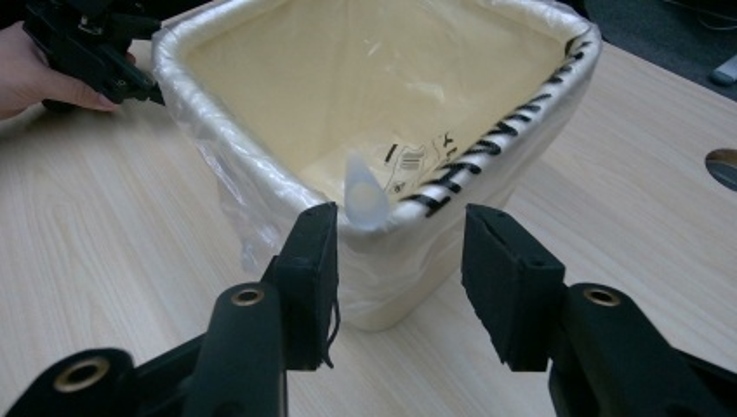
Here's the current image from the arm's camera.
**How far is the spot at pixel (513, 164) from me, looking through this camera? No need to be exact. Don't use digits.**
Fifteen centimetres.

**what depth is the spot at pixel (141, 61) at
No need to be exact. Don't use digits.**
Forty-one centimetres.

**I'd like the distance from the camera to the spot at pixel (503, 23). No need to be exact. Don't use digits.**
Twenty centimetres.

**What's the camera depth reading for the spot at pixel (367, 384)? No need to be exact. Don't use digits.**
Twenty-three centimetres.

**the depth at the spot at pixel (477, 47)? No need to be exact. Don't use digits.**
Twenty-two centimetres.

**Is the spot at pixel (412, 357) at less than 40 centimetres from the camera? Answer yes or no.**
Yes.

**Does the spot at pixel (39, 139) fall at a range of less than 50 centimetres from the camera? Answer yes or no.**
Yes.

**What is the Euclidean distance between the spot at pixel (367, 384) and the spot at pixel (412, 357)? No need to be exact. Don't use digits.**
Three centimetres.

